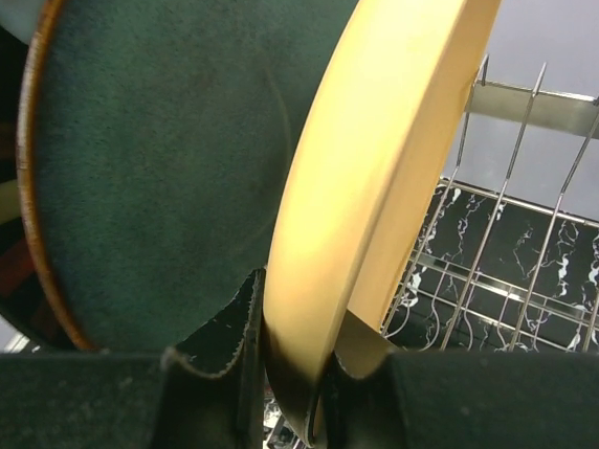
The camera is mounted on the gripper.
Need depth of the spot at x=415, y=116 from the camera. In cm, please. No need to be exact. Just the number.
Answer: 7
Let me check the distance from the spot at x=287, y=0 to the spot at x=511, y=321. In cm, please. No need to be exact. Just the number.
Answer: 46
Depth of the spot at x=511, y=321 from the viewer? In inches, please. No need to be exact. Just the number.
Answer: 19
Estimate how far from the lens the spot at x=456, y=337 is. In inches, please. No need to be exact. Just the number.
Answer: 19
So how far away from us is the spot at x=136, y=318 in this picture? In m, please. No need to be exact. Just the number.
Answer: 0.14
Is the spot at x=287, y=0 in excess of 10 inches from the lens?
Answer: No.
